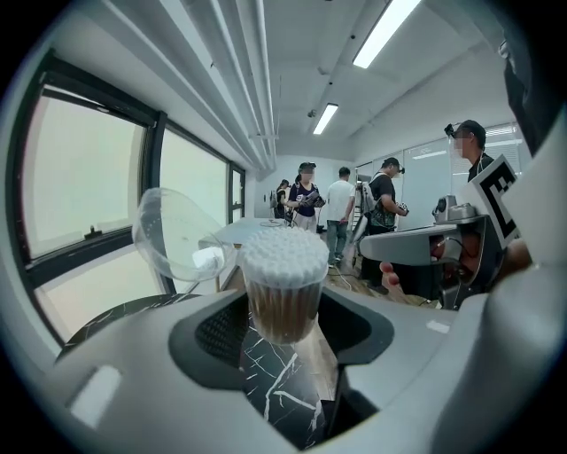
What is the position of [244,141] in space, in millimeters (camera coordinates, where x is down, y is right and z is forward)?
(-1377, -647, 1977)

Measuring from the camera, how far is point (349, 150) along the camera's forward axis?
406.8 centimetres

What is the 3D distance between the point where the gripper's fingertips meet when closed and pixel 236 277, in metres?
2.049

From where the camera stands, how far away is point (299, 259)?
0.265 feet

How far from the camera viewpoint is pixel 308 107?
248.8 centimetres

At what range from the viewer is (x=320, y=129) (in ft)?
9.121

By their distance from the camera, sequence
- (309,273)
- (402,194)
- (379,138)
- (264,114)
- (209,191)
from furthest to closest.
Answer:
1. (379,138)
2. (402,194)
3. (209,191)
4. (264,114)
5. (309,273)

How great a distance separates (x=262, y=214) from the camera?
167.18 inches

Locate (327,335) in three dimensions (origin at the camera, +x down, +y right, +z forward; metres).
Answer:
(0.091, 0.036, 0.086)

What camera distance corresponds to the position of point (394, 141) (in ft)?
7.453

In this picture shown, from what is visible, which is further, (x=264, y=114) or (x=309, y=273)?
(x=264, y=114)

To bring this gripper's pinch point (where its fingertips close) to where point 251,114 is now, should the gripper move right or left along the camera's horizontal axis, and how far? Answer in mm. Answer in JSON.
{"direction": "left", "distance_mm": 353}

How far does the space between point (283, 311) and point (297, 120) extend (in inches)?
163.71

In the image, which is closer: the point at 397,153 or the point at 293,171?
the point at 397,153

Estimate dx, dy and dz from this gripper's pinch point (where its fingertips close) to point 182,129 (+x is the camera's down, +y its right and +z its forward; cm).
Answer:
(-96.0, -97.2, 83.6)

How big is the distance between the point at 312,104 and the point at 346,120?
4.256ft

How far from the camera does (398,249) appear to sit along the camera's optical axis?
8.8 centimetres

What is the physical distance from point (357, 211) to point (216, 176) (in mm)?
4420

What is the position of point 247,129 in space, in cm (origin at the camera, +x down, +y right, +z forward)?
(-123.9, -46.4, 151.7)

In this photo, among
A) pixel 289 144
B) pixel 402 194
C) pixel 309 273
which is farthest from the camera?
pixel 289 144

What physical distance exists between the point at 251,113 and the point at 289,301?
169.2cm

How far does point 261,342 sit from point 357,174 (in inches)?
201.87

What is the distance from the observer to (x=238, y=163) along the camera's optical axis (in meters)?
2.582

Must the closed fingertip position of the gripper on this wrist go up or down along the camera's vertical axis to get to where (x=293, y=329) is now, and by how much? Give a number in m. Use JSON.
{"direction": "down", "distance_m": 0.029}

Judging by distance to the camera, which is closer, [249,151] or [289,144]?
[249,151]

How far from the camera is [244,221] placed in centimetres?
213.1

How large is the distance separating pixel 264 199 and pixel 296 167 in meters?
1.466
